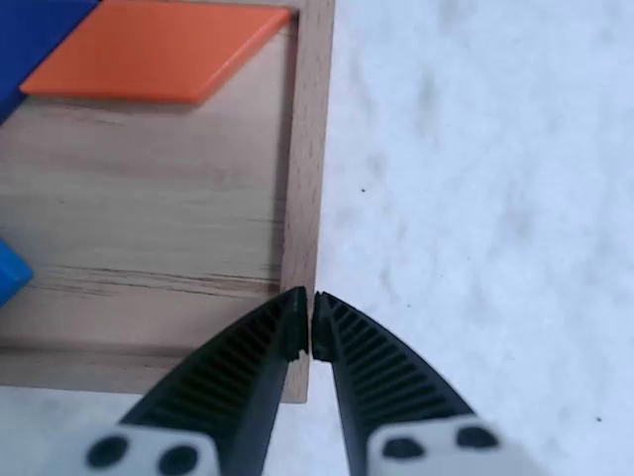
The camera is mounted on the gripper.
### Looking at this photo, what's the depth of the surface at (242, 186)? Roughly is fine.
131 millimeters

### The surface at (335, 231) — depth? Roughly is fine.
135 millimeters

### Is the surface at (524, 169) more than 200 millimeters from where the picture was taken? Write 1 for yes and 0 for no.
0

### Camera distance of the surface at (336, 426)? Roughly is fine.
143 millimeters

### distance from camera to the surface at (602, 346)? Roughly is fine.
141 millimeters

